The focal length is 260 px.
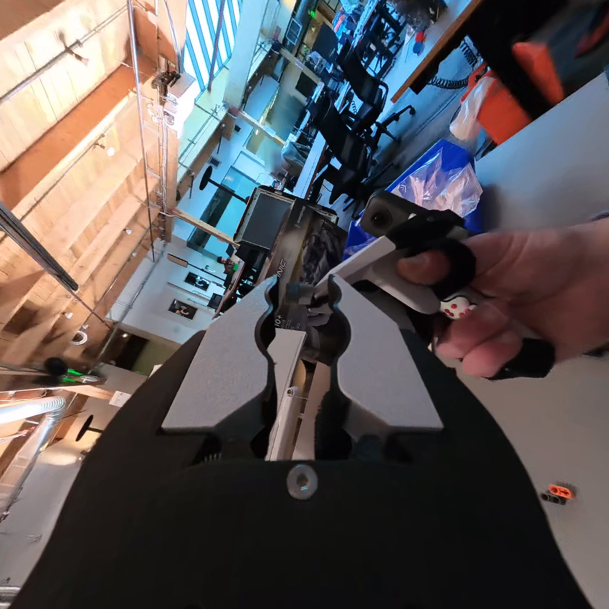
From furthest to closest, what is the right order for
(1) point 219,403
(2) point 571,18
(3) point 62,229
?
(3) point 62,229 > (2) point 571,18 > (1) point 219,403

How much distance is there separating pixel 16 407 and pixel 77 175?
3396mm

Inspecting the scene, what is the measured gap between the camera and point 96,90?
334.6cm

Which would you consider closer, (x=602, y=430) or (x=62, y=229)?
(x=602, y=430)

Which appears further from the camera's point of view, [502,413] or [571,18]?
[571,18]

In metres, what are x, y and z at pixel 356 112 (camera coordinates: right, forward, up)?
(0.635, 3.127, 2.351)

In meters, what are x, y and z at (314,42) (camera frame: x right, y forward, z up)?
(0.192, 4.755, 4.884)

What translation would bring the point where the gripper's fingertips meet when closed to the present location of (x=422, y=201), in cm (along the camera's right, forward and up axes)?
(24.2, 37.2, 19.5)

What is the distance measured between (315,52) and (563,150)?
6.304 m

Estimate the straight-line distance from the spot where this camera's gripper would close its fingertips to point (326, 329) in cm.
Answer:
49.5

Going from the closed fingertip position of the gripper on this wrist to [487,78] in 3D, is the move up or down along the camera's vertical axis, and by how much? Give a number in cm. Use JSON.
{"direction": "up", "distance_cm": 113.4}

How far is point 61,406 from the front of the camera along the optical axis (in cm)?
492.7

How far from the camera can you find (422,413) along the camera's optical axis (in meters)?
0.066

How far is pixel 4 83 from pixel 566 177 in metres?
4.069

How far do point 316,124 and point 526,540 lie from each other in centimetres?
247.4

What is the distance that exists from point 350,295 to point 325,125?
2457mm

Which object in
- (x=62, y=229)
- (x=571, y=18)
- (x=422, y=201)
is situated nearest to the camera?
(x=422, y=201)

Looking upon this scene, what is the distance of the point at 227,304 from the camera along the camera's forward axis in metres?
4.823

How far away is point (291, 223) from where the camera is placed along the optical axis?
0.691 metres

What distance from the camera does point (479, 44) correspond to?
1118 mm

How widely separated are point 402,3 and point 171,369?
201.3 cm

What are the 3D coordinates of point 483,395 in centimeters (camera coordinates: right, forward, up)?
(23.3, 33.3, -11.9)

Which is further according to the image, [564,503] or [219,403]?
[564,503]

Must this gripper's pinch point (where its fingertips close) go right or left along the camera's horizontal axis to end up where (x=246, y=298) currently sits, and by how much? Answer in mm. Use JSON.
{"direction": "left", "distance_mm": 25}

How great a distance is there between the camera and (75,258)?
4669 mm

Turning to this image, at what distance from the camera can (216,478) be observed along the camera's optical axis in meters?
0.049

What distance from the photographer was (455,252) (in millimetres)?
159
